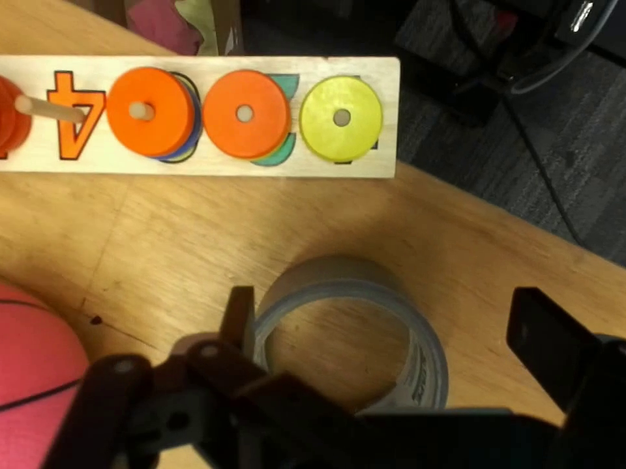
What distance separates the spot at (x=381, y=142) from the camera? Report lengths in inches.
I'd say 8.7 inches.

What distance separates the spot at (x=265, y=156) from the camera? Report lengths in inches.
I'd say 8.2 inches.

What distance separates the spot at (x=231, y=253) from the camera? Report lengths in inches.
I'd say 9.6 inches.

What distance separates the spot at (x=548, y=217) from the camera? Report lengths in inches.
I'd say 44.9 inches.

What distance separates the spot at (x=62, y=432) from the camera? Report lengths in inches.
I'd say 3.4 inches.

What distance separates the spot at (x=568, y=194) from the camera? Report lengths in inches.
I'd say 44.3 inches.

